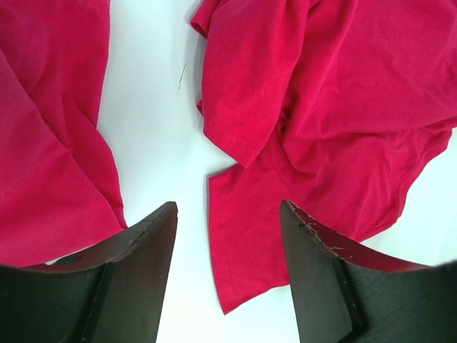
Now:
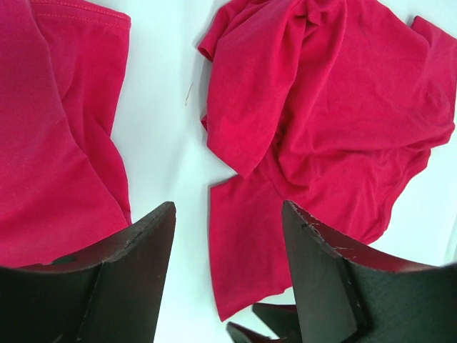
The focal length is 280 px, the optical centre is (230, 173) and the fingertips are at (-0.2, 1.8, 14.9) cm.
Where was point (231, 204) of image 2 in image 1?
[231, 195]
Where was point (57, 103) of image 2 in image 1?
[20, 93]
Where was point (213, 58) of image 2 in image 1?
[207, 34]
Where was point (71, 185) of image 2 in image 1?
[51, 183]
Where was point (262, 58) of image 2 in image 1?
[262, 33]
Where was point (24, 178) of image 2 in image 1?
out of view
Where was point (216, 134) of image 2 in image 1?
[213, 120]
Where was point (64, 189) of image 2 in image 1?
[44, 186]
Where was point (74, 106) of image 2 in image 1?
[50, 94]
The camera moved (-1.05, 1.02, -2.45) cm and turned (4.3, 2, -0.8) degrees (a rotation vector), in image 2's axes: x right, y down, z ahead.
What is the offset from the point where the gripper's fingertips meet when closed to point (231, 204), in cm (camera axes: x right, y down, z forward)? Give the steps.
In image 1: (231, 195)
Lens distortion: small
Corrected for the turn = (231, 195) rotated by (-4.3, -2, 0.8) degrees = (221, 216)
Shift in y = 216 − 204 = 12 px
Pixels from centre = 216 − 173 = 43 px
Depth = (focal length × move down − pixels from centre × move ahead) / shift = (280 × 1.02 − 43 × (-2.45)) / 12 = (285.6 − (-105.35)) / 12 = 390.95 / 12 = 32.6 cm
Right of the camera = (x − centre x) × depth / focal length = (231 − 230) × 32.6 / 280 = 0.1 cm
Down from the camera = (y − centre y) × depth / focal length = (204 − 173) × 32.6 / 280 = 3.6 cm
From the fingertips = (right, down, depth) − fingertips = (0.1, 3.6, 32.6) − (-0.2, 1.8, 14.9) = (0.3, 1.8, 17.7) cm
Would closing now pinch that exact spot? no
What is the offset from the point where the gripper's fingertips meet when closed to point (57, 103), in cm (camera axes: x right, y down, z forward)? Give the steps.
In image 1: (20, 93)
Lens distortion: small
Corrected for the turn = (20, 93) rotated by (-4.3, -2, 0.8) degrees = (10, 110)
Shift in x = 10 − 57 = -47 px
Pixels from centre = 10 − 230 = -220 px
Depth = (focal length × move right − pixels from centre × move ahead) / shift = (280 × (-1.05) − (-220) × (-2.45)) / (-47) = (-294 − 539) / (-47) = -833 / (-47) = 17.7 cm
Right of the camera ≈ -11.1 cm
Down from the camera ≈ -4.5 cm
From the fingertips = (right, down, depth) − fingertips = (-11.1, -4.5, 17.7) − (-0.2, 1.8, 14.9) = (-10.9, -6.3, 2.8) cm
Would closing now pinch that exact spot? no
